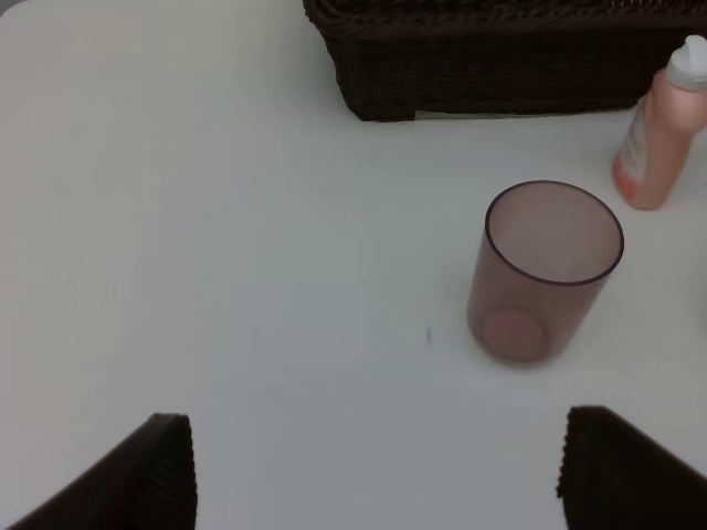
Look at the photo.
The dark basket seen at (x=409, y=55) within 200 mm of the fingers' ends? no
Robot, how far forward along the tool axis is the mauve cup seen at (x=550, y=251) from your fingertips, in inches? Roughly 9.8 in ahead of the tips.
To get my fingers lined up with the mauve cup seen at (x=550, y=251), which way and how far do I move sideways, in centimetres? 10.5 cm to the right to line up with the mauve cup seen at (x=550, y=251).
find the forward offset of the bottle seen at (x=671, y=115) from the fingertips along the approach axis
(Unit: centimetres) About 32.0 cm along the axis.
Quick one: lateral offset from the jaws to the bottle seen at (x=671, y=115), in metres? 0.192 m to the right, roughly.
